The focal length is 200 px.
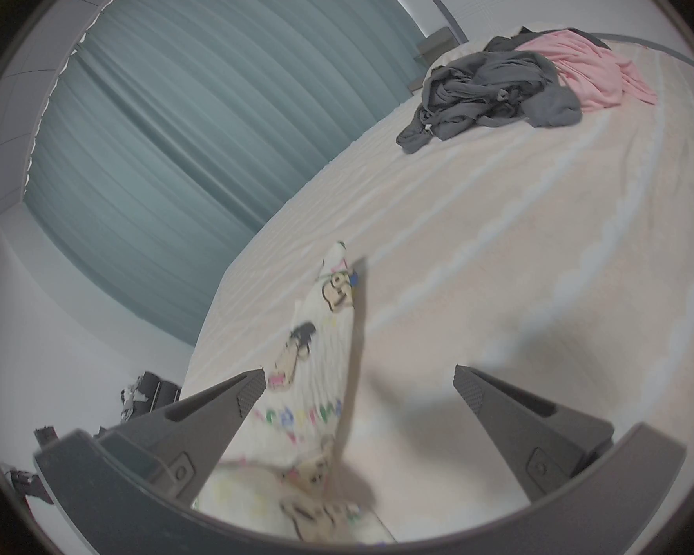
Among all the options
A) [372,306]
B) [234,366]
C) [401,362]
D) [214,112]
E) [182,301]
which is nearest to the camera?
[401,362]

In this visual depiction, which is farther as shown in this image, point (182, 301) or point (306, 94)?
point (182, 301)

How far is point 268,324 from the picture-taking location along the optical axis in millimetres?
307

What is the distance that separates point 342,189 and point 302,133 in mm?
927

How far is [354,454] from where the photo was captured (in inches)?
4.46

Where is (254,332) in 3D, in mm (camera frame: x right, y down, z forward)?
(-162, 96, 330)

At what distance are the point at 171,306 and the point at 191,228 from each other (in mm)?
834

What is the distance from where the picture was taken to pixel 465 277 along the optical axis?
137 mm

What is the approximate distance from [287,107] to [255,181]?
1.636ft

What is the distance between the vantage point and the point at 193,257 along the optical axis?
1.339 m

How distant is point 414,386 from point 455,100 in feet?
1.229

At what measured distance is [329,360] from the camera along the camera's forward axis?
0.148m

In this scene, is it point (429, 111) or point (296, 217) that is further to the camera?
point (296, 217)

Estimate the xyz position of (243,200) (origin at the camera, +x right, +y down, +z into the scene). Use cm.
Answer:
(-67.6, -49.7, 119.0)

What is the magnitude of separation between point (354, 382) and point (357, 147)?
0.798m

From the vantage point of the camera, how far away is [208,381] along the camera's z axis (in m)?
0.363

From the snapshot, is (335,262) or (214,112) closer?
(335,262)

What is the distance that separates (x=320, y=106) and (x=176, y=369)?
250.1 cm

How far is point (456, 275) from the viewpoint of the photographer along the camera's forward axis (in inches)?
5.65

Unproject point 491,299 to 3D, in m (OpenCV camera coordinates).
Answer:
(0.095, 0.015, 0.115)

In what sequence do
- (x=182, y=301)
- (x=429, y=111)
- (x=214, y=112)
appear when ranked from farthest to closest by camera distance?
(x=182, y=301) > (x=214, y=112) > (x=429, y=111)

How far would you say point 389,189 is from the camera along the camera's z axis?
11.81 inches

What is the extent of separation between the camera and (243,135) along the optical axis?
97.3 cm
